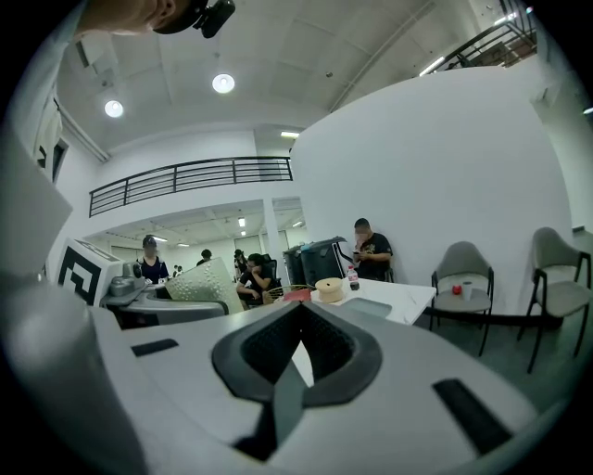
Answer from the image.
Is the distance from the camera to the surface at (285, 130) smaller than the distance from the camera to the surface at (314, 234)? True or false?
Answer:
False
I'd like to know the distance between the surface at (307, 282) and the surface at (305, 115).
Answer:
approx 532 centimetres
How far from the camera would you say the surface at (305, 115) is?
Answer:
Its depth is about 403 centimetres.
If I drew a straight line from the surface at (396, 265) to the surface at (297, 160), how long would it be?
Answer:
Approximately 312 centimetres.
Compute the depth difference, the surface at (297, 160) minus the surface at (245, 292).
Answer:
It's 141 centimetres deeper.
